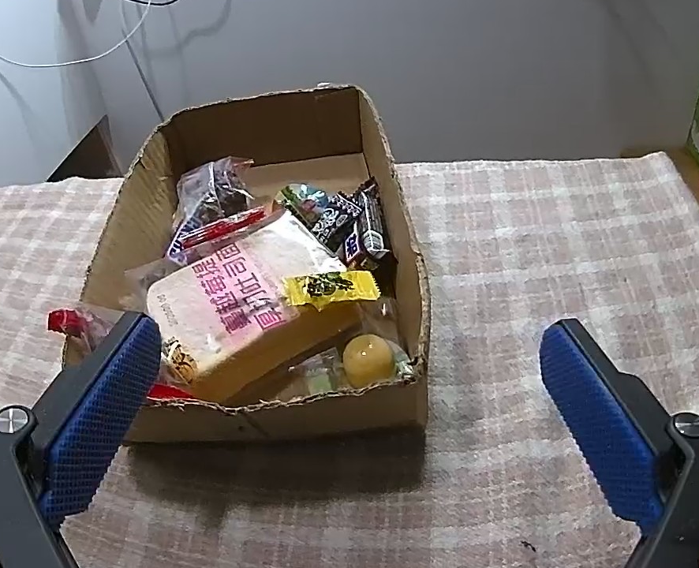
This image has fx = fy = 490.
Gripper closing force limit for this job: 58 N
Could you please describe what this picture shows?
An open box of packaged snacks, including a large packet with pink lettering and a small yellow packet, sits on a checked cloth between two blue-padded gripper fingers.
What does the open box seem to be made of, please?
It seems to be made of brown cardboard.
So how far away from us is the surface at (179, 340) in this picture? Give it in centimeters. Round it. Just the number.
22
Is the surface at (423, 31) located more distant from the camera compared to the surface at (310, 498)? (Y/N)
Y
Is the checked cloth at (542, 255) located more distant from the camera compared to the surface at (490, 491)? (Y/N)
Y
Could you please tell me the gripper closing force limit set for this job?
58 N
